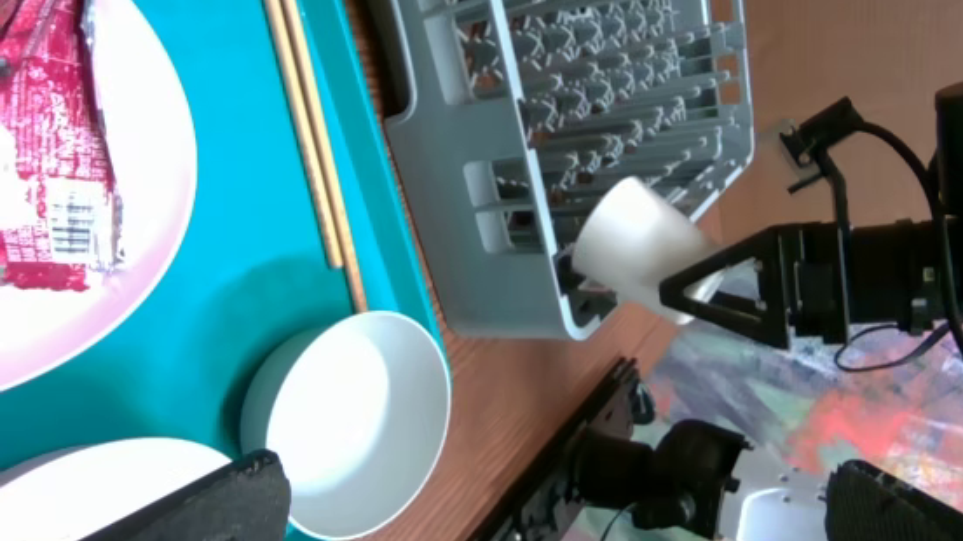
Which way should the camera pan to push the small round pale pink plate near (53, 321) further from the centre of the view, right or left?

right

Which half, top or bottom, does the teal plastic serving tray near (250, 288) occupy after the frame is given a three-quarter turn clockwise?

bottom

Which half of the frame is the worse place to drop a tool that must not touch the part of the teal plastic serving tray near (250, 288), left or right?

left

